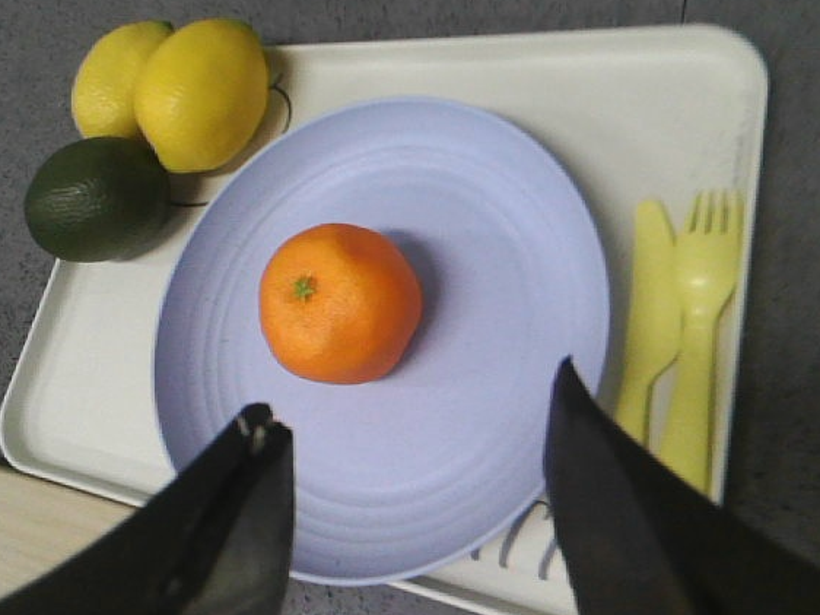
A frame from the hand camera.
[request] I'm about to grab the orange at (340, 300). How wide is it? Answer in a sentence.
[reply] The orange at (340, 300) is roughly 7.0 cm across.
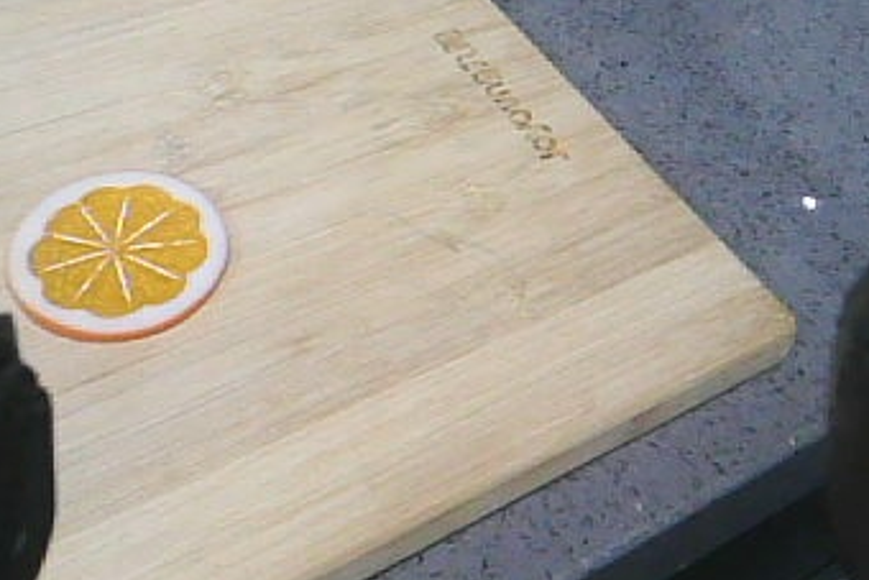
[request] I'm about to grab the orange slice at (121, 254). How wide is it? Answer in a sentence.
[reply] The orange slice at (121, 254) is roughly 5.7 cm across.
